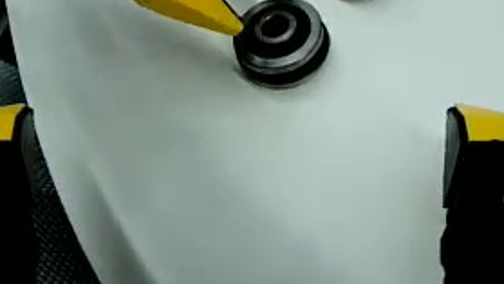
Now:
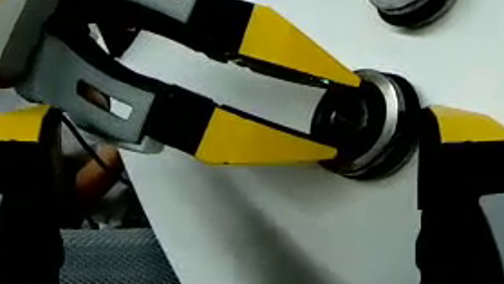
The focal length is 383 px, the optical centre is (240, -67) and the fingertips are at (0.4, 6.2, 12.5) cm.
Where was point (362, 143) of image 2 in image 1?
[269, 49]
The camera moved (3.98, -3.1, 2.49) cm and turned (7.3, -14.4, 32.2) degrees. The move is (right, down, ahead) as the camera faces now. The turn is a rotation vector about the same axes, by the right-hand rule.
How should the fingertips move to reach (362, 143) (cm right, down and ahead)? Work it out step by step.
In image 1: (269, 49)
Lens distortion: too large to triangulate
Estimated depth ≈ 11.0 cm
Right of the camera ≈ 4.1 cm
Down from the camera ≈ 7.0 cm
From the fingertips = (right, down, depth) - fingertips = (4.1, 7.0, 11.0) - (0.4, 6.2, 12.5) = (3.7, 0.8, -1.5) cm
Between the fingers? maybe
